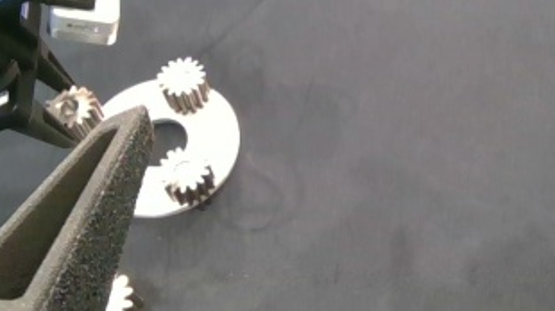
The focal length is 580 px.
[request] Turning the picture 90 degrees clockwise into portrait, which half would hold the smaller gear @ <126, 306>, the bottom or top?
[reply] top
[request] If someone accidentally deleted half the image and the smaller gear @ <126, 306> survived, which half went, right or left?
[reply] right
